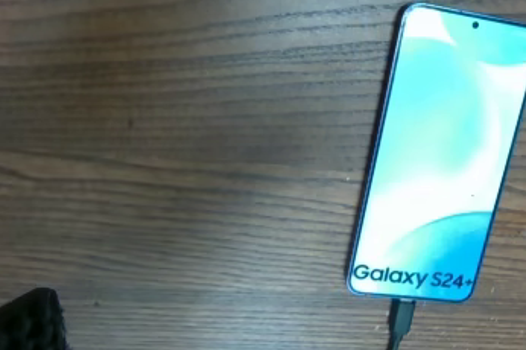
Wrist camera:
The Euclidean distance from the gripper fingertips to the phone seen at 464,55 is 18.8 centimetres.
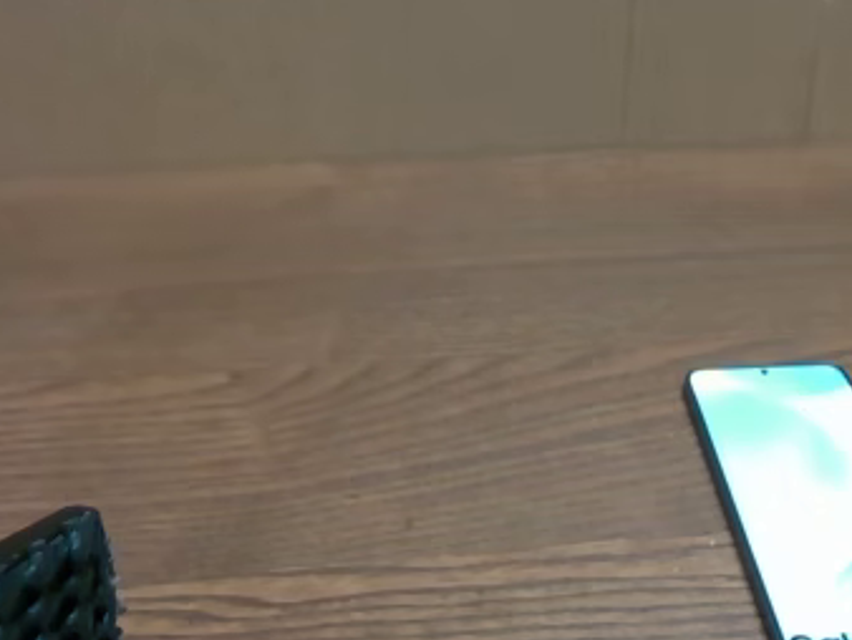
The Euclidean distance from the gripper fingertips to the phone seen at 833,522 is 24.8 centimetres.
